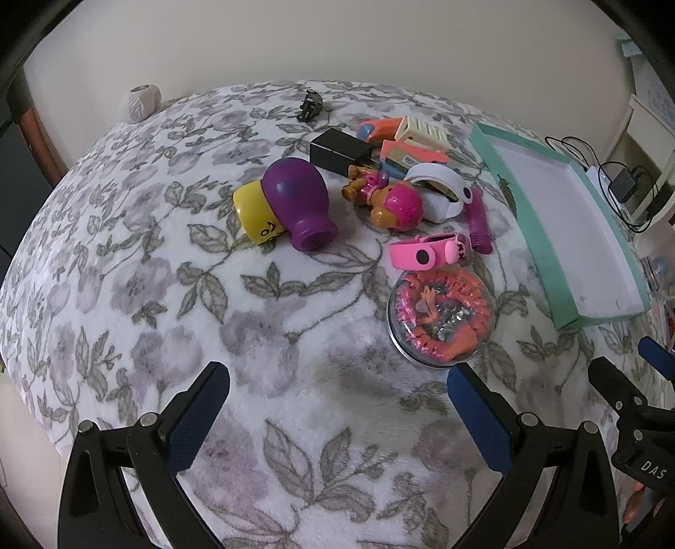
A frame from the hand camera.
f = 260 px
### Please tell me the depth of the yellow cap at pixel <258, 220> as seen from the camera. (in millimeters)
Around 166 millimeters

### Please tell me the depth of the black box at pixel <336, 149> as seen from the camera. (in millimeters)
Around 215 millimeters

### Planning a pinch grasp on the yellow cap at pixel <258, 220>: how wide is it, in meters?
Around 0.022 meters

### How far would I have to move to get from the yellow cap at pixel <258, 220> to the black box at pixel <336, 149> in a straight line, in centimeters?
Around 11.0 centimeters

